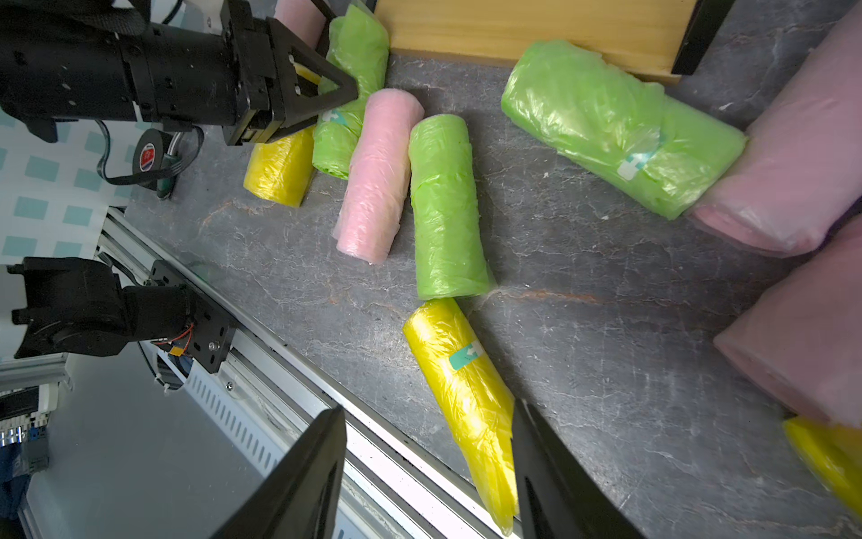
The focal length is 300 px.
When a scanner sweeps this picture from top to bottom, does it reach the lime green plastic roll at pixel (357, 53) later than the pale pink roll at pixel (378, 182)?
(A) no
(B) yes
A
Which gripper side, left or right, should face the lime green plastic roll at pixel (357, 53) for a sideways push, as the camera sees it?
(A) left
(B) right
A
